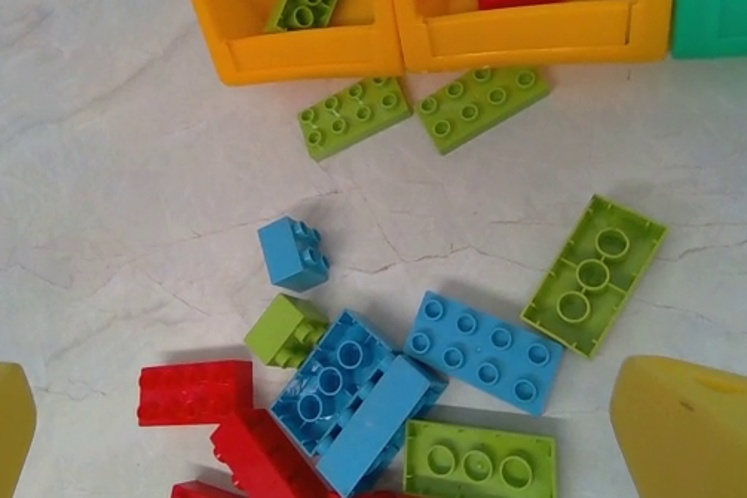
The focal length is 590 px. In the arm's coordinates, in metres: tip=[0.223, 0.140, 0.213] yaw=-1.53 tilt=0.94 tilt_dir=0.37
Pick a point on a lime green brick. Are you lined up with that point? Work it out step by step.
Lime green brick: pixel (484, 469)
Spot straight below the gripper: (507, 409)
Error right in the image ~ -0.012 m
Error up in the image ~ -0.025 m
Image right, in the arm's axes = (cos(yaw), sin(yaw)) = (cos(-1.53), sin(-1.53)) = (0.041, -0.999)
Image up, in the arm's axes = (-sin(yaw), cos(yaw)) = (0.999, 0.041)
Move = error right * image right + error up * image up = -0.012 * (0.041, -0.999) + (-0.025) * (0.999, 0.041) = (-0.025, 0.011) m
Goal = tip + move = (0.223, 0.140) + (-0.025, 0.011) = (0.198, 0.151) m
Distance to move = sqrt((-0.025)**2 + 0.011**2) = 0.027 m
Lined up (within 0.02 m)? 0.027 >= 0.02, so no
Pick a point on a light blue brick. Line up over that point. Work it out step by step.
Light blue brick: pixel (372, 436)
Spot straight below the gripper: (507, 409)
Error right in the image ~ -0.054 m
Error up in the image ~ -0.011 m
Image right, in the arm's axes = (cos(yaw), sin(yaw)) = (cos(-1.53), sin(-1.53)) = (0.041, -0.999)
Image up, in the arm's axes = (-sin(yaw), cos(yaw)) = (0.999, 0.041)
Move = error right * image right + error up * image up = -0.054 * (0.041, -0.999) + (-0.011) * (0.999, 0.041) = (-0.013, 0.053) m
Goal = tip + move = (0.223, 0.140) + (-0.013, 0.053) = (0.210, 0.193) m
Distance to move = sqrt((-0.013)**2 + 0.053**2) = 0.055 m
Lined up already (within 0.02 m)? 0.055 >= 0.02, so no
